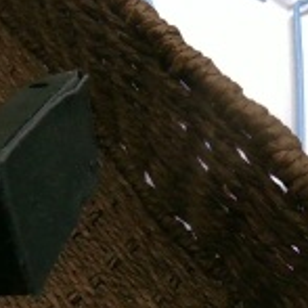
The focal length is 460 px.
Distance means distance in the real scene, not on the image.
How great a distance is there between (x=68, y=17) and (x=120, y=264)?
111mm

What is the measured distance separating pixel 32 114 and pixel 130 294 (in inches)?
5.51

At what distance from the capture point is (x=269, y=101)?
27.0 cm

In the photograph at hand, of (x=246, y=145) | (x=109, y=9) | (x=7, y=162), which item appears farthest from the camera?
(x=109, y=9)

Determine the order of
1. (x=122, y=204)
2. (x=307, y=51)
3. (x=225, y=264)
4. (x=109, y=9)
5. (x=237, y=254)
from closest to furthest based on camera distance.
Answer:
(x=109, y=9), (x=237, y=254), (x=225, y=264), (x=122, y=204), (x=307, y=51)

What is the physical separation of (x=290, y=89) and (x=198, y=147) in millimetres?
146

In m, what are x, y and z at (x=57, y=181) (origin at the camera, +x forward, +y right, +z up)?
(0.092, -0.018, -0.005)

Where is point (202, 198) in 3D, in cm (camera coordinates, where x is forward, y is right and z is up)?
(17.7, 1.9, -1.7)

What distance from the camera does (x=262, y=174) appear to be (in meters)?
0.127

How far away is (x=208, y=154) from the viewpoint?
14.9 cm

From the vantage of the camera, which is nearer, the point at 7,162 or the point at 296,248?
the point at 7,162

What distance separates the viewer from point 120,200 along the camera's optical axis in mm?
232

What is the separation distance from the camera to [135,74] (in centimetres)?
16.6

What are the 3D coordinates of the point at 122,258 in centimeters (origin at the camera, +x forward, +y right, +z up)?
(21.7, -1.4, -4.8)

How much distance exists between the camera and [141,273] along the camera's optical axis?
0.213m

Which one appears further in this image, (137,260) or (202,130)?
(137,260)

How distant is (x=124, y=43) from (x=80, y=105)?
2.50 inches

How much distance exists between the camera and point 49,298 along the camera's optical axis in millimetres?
208

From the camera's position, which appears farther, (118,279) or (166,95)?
(118,279)

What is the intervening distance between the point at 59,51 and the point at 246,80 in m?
0.112

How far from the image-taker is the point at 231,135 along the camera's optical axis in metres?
0.131

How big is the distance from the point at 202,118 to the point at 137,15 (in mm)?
37

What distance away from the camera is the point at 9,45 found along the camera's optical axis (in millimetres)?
283
